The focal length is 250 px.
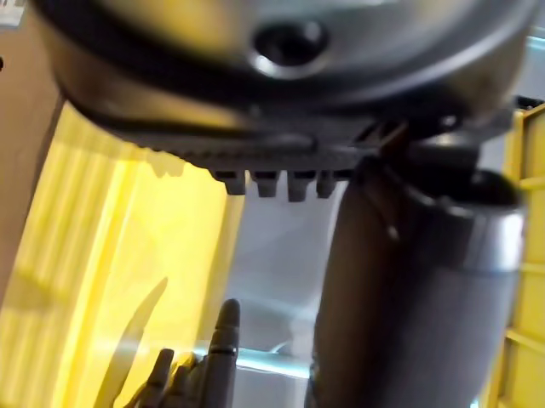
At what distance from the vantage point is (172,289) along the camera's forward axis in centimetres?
17.8

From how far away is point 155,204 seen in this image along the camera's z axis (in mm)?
133

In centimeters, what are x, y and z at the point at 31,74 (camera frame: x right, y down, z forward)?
(-13.4, -7.6, 13.0)

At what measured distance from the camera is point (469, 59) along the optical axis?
0.043m

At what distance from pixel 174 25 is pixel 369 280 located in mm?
61

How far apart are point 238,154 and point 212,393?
0.134 metres

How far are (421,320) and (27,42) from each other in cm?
21.4

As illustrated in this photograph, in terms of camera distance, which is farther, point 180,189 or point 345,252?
point 180,189

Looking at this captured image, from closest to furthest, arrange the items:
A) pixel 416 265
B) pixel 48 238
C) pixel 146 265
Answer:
pixel 416 265
pixel 48 238
pixel 146 265

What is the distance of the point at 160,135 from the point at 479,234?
0.067m

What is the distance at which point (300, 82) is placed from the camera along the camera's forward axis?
47 mm

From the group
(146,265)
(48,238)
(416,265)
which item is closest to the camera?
(416,265)

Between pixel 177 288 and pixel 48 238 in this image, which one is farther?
pixel 177 288

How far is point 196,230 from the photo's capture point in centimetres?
19.1

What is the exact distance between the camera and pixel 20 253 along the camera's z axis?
10.4 centimetres

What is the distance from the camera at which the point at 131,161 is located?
11.2 cm

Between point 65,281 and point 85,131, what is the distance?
6.5cm

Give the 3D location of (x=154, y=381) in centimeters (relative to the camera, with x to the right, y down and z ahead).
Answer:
(-8.5, 10.7, 16.4)

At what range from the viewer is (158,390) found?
0.160 metres

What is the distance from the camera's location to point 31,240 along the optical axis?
4.04 inches

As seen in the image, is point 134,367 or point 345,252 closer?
point 345,252

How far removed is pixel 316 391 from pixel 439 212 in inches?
2.89

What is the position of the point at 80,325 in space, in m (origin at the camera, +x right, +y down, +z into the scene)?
(-0.091, 0.048, 0.112)
